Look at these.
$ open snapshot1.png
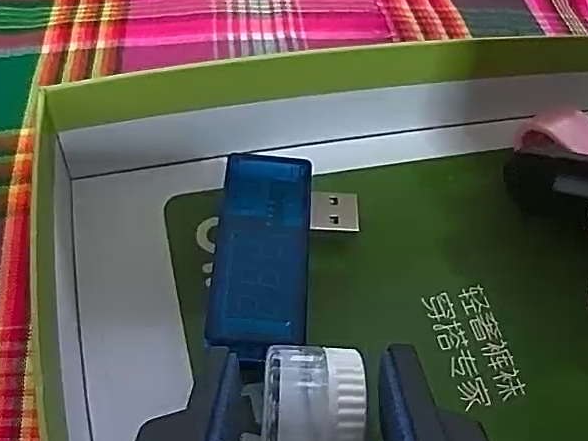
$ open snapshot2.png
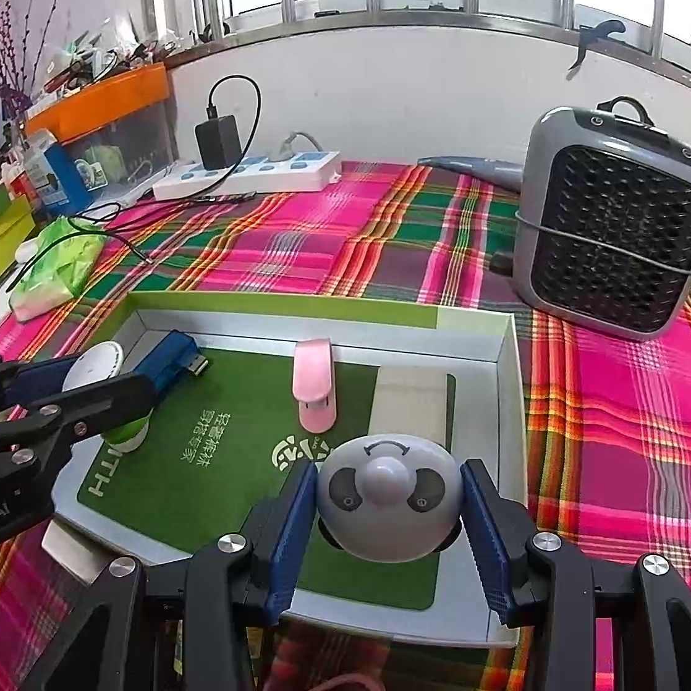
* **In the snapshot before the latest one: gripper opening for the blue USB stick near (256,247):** 2.1 cm
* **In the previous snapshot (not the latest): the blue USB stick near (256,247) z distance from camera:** 13.9 cm
